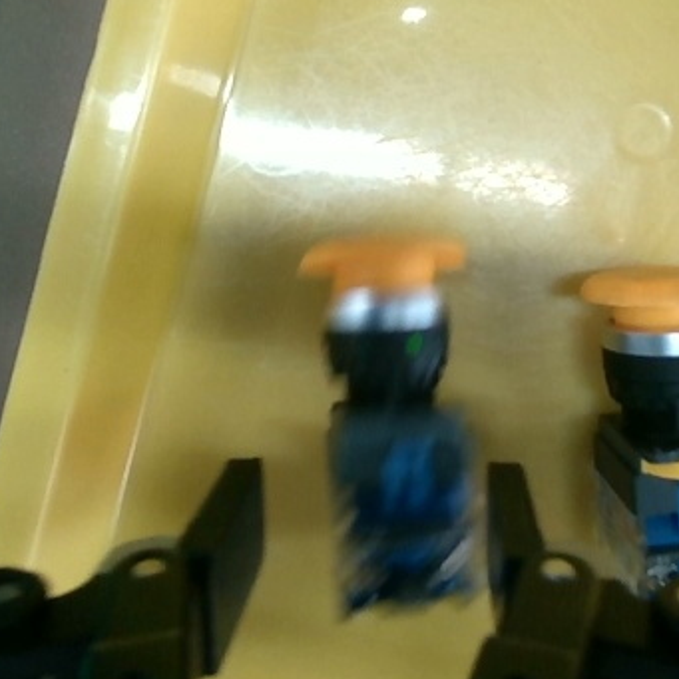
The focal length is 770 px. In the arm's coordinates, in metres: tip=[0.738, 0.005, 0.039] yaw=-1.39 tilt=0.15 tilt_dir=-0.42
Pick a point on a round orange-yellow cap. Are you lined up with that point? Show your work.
Round orange-yellow cap: pixel (648, 297)
Going straight down, the gripper lands at: (378, 507)
Offset right in the image ≈ 0.065 m
Offset up in the image ≈ 0.042 m
Image right, in the arm's axes = (cos(yaw), sin(yaw)) = (cos(-1.39), sin(-1.39)) = (0.180, -0.984)
Image up, in the arm's axes = (-sin(yaw), cos(yaw)) = (0.984, 0.180)
Move = offset right × image right + offset up × image up = 0.065 × (0.180, -0.984) + 0.042 × (0.984, 0.180) = (0.053, -0.056) m
New position = tip + move = (0.738, 0.005) + (0.053, -0.056) = (0.791, -0.051) m
Distance to move = √(0.053² + (-0.056)²) = 0.077 m
Lined up (within 0.02 m)? 0.077 ≥ 0.02, so no
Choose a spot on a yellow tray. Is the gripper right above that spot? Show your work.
Yellow tray: pixel (572, 12)
Going straight down, the gripper lands at: (378, 507)
Offset right in the image ≈ 0.054 m
Offset up in the image ≈ 0.116 m
Image right, in the arm's axes = (cos(yaw), sin(yaw)) = (cos(-1.39), sin(-1.39)) = (0.180, -0.984)
Image up, in the arm's axes = (-sin(yaw), cos(yaw)) = (0.984, 0.180)
Move = offset right × image right + offset up × image up = 0.054 × (0.180, -0.984) + 0.116 × (0.984, 0.180) = (0.124, -0.032) m
New position = tip + move = (0.738, 0.005) + (0.124, -0.032) = (0.862, -0.027) m
Distance to move = √(0.124² + (-0.032)²) = 0.128 m
Lined up (within 0.02 m)? 0.128 ≥ 0.02, so no
